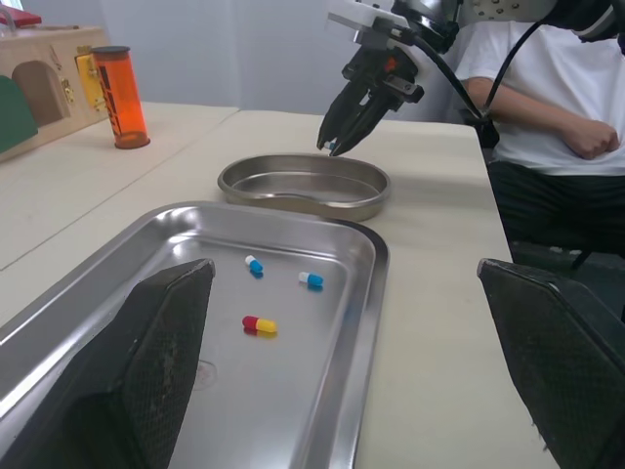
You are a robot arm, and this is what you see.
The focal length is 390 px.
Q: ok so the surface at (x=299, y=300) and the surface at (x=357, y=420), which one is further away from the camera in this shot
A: The surface at (x=299, y=300).
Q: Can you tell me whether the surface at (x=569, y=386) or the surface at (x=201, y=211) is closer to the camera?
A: The surface at (x=569, y=386).
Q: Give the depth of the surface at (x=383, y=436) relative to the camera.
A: 0.190 metres.
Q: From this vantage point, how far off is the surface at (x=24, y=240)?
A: 0.333 metres.
